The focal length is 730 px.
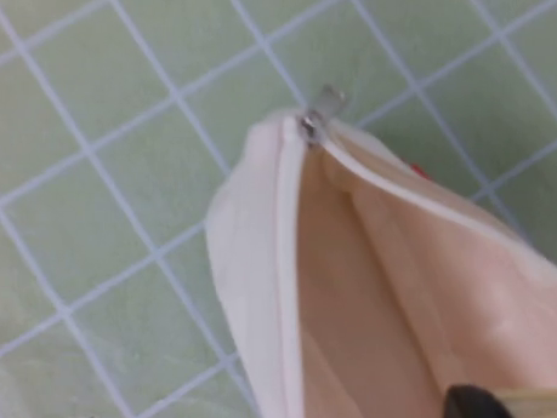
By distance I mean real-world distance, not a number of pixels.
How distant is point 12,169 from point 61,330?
0.216 ft

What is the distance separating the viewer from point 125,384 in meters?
0.274

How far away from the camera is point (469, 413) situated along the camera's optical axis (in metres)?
0.103

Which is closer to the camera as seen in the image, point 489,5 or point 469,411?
point 469,411

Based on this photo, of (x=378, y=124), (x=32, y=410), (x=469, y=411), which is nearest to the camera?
(x=469, y=411)

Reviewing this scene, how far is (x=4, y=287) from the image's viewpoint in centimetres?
27.9

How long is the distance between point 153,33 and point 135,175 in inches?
2.31

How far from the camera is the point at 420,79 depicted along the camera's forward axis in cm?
30.2

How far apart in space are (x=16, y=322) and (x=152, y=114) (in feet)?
0.315

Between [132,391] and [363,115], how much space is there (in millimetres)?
141

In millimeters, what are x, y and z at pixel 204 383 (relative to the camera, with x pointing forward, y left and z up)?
(275, 28, -66)

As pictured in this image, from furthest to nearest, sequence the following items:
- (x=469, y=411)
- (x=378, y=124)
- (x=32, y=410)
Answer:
(x=378, y=124) → (x=32, y=410) → (x=469, y=411)

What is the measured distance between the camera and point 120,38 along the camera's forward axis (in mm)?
299

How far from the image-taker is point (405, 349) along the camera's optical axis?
0.865ft

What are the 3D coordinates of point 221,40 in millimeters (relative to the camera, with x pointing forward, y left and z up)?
(301, 23, 68)

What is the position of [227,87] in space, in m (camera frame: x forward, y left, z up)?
(0.297, 0.020, 0.049)

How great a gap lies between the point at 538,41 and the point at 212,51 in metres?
0.132

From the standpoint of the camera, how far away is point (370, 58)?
303 millimetres

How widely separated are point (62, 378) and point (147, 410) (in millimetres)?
34

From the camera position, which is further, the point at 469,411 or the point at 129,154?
the point at 129,154

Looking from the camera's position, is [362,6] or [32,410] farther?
[362,6]

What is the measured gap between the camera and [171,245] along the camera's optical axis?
0.284m

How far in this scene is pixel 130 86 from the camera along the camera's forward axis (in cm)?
29.5
